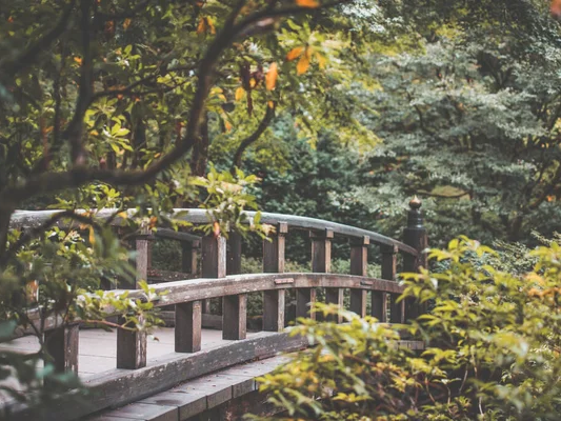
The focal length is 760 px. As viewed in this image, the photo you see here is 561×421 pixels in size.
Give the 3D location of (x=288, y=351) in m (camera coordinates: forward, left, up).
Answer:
(6.09, -0.07, -1.13)

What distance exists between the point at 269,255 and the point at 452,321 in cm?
315

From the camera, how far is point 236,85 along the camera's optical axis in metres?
3.08

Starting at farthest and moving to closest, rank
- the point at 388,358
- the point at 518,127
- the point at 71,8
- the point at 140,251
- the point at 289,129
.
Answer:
the point at 289,129, the point at 518,127, the point at 140,251, the point at 388,358, the point at 71,8

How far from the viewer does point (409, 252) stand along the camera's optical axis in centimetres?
841

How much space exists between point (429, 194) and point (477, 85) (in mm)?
2054

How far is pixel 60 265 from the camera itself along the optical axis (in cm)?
268

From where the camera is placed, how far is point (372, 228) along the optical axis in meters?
15.1

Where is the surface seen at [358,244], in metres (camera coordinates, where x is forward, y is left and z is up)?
(7.50, -0.77, -0.34)

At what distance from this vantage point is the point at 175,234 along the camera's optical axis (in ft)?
26.8

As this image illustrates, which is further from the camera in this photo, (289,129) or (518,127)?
(289,129)

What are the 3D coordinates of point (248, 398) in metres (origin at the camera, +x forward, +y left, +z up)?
(5.09, 0.21, -1.27)

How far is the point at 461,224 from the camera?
40.1 feet

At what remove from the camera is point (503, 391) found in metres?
2.40

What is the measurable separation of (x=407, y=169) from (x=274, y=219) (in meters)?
7.56

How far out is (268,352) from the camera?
570 centimetres

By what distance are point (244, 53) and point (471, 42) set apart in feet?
25.0

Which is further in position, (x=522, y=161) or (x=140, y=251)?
(x=522, y=161)

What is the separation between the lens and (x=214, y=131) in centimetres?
1268

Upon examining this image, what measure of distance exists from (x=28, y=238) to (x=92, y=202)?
157cm

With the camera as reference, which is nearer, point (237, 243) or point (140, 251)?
point (140, 251)

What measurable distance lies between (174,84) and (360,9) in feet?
14.1

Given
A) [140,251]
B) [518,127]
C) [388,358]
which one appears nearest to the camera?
[388,358]
